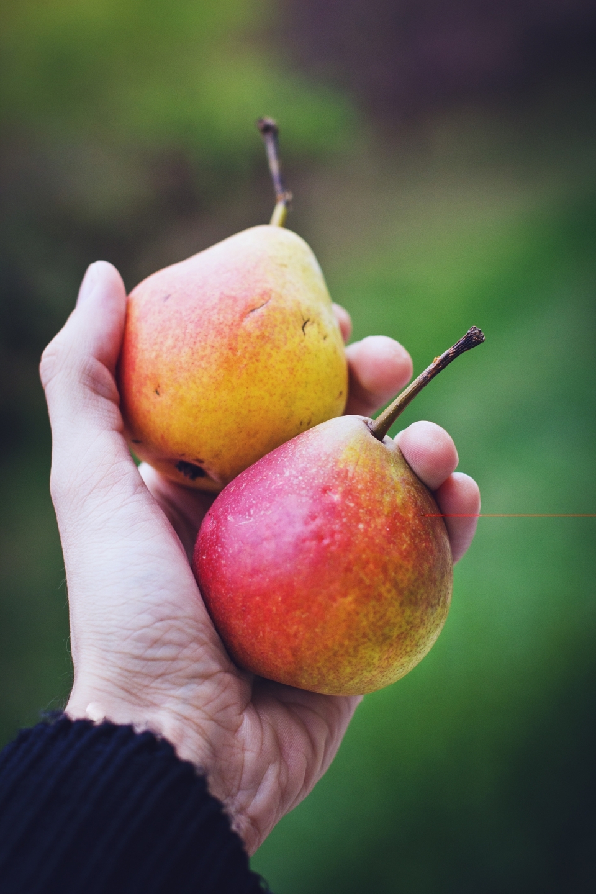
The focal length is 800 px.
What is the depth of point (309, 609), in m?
0.184
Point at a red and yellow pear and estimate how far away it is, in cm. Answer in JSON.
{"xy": [231, 352], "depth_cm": 21.1}
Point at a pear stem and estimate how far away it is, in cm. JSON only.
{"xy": [423, 381], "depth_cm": 19.8}
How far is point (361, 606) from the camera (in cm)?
18.4
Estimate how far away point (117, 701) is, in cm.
19.1
